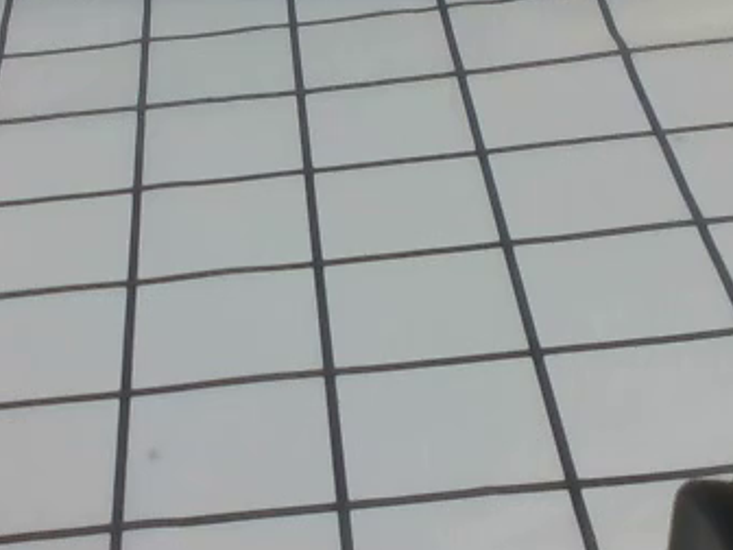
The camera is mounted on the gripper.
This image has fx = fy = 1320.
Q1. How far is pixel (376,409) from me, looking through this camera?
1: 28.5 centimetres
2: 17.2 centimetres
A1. 1

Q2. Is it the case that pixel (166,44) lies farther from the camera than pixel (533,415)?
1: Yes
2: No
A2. 1

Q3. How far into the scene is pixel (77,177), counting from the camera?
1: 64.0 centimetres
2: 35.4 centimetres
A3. 2

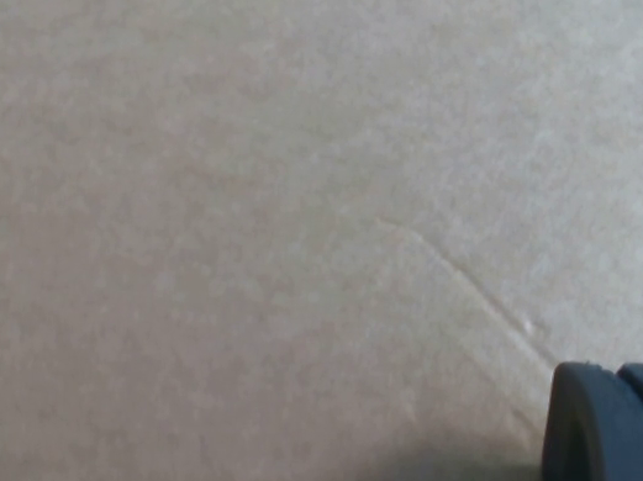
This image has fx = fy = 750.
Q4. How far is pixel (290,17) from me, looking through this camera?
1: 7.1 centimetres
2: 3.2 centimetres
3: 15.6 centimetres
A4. 3

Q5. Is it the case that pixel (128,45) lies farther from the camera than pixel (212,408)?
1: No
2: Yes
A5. 2

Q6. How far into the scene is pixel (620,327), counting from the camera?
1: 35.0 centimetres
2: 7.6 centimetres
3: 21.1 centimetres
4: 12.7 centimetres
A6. 4

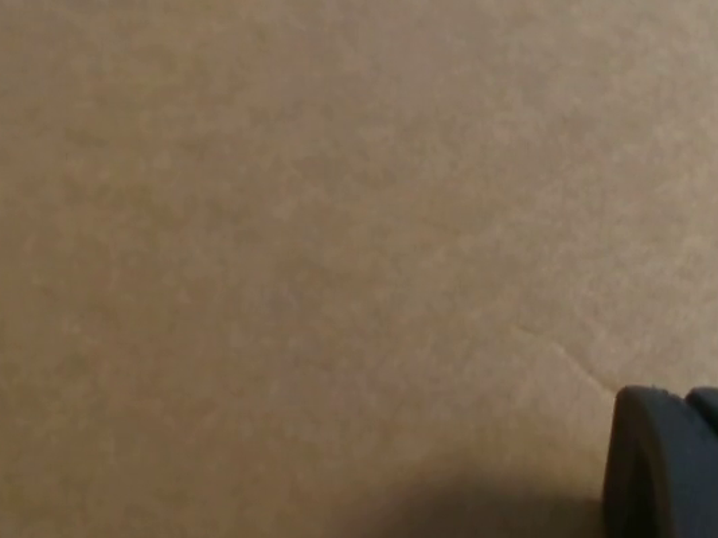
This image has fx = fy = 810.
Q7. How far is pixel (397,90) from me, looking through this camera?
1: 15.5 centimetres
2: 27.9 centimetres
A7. 1

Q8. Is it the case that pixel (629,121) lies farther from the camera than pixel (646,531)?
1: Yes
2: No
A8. 1

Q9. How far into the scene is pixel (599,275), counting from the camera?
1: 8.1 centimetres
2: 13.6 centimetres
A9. 2

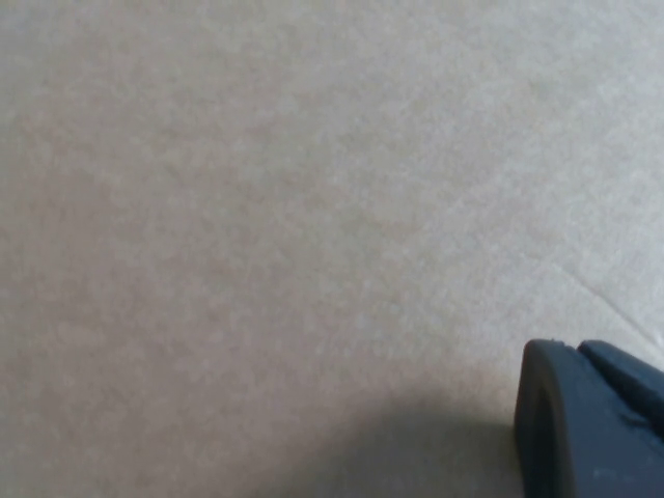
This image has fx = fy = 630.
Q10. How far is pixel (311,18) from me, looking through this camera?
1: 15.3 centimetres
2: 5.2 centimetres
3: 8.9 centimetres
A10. 1

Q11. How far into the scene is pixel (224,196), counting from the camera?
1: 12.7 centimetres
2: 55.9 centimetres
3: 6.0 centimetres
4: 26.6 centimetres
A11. 1

